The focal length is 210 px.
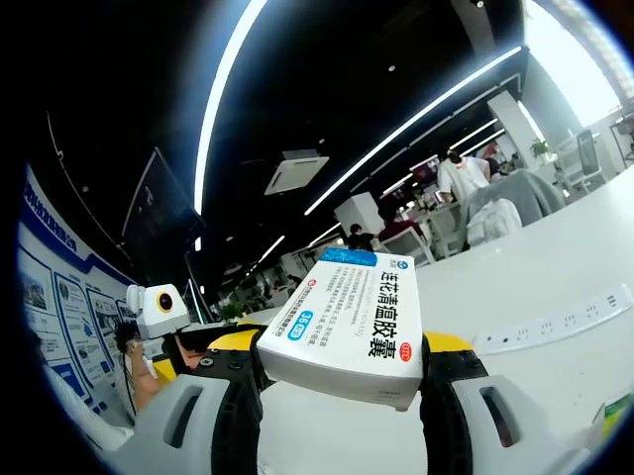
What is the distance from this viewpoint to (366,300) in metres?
0.12

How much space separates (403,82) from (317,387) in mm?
3537

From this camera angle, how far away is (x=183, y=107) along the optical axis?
4.195ft

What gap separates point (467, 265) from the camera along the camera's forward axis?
630mm

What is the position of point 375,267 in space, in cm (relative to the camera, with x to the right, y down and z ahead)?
(2.8, 1.9, 14.9)

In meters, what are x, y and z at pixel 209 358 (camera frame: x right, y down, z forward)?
(-0.054, 0.049, 0.066)

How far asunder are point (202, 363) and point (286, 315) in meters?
0.05

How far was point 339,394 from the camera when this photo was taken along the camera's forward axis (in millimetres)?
83

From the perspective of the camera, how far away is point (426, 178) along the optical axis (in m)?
2.82

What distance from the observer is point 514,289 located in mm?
319

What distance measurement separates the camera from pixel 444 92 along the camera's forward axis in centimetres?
284.5

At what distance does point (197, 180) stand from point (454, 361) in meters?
2.80

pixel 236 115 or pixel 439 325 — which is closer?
pixel 439 325

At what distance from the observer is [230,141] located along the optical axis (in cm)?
214.8

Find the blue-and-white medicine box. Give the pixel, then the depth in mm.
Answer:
(352, 327), 101 mm

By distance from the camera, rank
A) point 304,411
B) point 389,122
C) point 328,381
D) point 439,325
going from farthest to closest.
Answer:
point 389,122 → point 439,325 → point 304,411 → point 328,381

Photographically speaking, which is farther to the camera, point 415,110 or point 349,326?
point 415,110

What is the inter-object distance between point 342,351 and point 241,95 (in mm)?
2408
